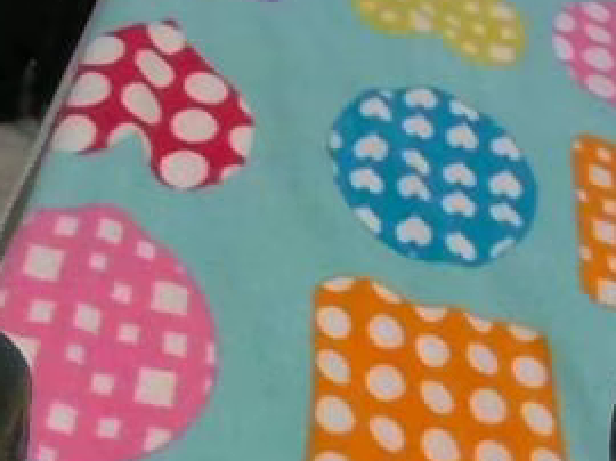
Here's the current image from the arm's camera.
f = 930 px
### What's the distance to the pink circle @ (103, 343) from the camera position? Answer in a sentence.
The camera is 40.9 centimeters from the pink circle @ (103, 343).

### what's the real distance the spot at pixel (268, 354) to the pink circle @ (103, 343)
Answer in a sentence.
I get 7.7 centimeters.

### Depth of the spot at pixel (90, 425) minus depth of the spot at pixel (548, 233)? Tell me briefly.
-15.9 centimeters, approximately.

